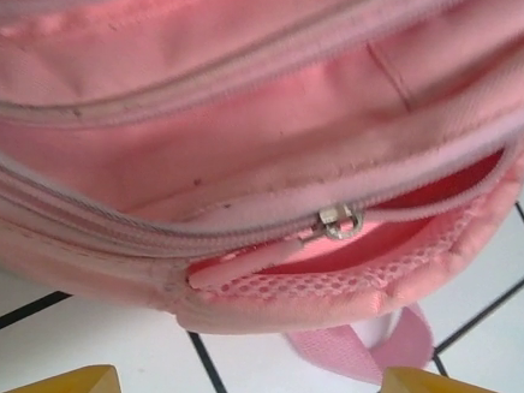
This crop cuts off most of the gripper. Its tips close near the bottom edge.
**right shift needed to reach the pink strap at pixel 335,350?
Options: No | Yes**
Yes

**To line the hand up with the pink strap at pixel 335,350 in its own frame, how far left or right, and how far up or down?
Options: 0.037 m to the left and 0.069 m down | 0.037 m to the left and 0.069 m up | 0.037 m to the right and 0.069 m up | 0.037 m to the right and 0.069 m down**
0.037 m to the right and 0.069 m down

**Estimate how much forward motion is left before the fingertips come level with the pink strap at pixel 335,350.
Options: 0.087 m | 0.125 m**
0.087 m

